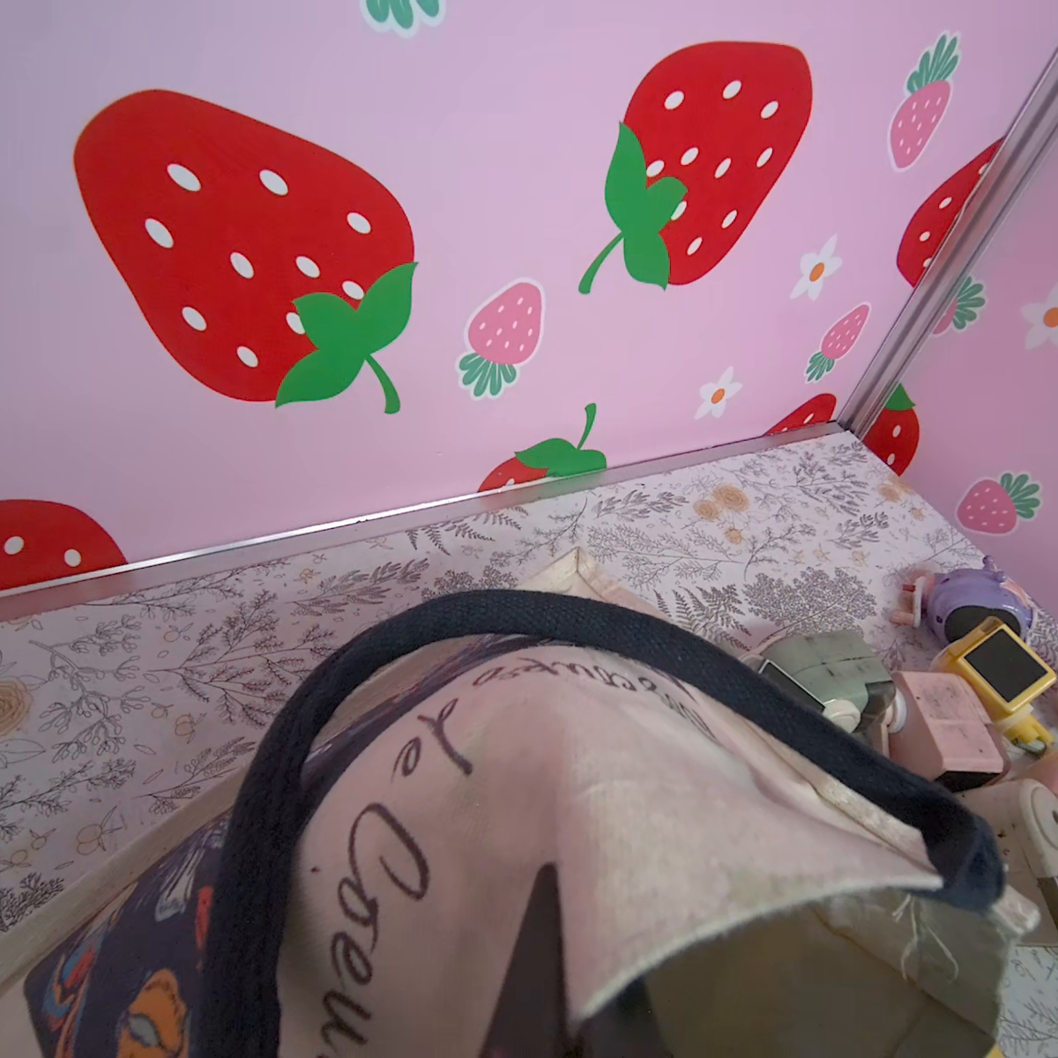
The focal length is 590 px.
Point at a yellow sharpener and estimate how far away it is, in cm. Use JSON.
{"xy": [991, 659], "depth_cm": 45.0}
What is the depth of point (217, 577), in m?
0.440
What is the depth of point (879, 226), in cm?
58.3
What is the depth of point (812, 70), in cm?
43.9
